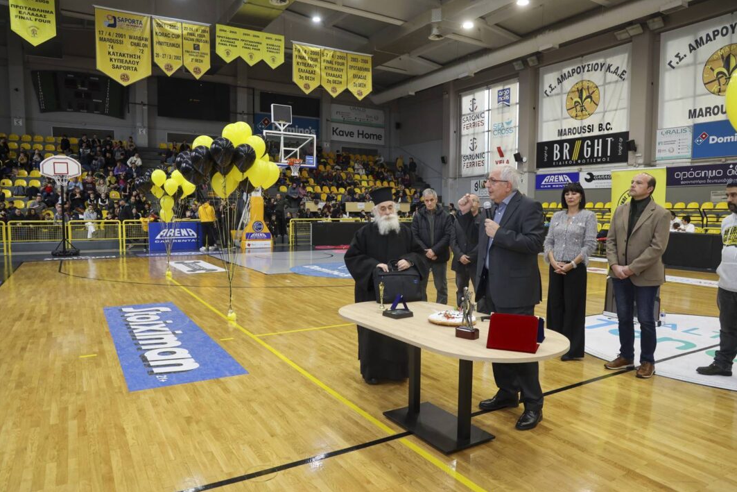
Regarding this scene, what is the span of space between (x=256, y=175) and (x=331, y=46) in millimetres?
14387

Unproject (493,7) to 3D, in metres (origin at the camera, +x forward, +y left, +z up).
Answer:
(14.23, -3.69, 7.05)

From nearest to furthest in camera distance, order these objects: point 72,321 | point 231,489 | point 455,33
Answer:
point 231,489 < point 72,321 < point 455,33

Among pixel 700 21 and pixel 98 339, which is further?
pixel 700 21

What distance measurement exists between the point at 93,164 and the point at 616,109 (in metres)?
19.5

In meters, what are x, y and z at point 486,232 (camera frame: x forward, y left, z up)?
(3.37, -0.83, 0.09)

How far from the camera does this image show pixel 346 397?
3.73 m

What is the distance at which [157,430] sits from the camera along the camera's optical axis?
3141 millimetres

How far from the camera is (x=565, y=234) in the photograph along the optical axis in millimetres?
4581

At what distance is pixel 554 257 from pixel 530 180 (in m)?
15.9

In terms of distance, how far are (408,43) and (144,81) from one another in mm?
12411

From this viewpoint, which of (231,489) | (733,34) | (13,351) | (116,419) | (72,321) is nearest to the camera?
(231,489)

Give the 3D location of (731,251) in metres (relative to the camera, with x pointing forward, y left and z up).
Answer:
(3.93, -2.97, -0.05)

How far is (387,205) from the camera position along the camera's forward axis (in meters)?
3.89

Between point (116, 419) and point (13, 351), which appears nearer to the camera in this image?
point (116, 419)

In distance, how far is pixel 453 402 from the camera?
11.9ft

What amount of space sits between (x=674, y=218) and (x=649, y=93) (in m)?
4.93

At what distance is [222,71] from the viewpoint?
23652mm

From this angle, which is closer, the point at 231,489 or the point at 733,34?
the point at 231,489

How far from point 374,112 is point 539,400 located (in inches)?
1030

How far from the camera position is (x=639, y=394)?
376cm

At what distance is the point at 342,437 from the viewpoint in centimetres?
304

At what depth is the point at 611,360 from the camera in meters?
4.60
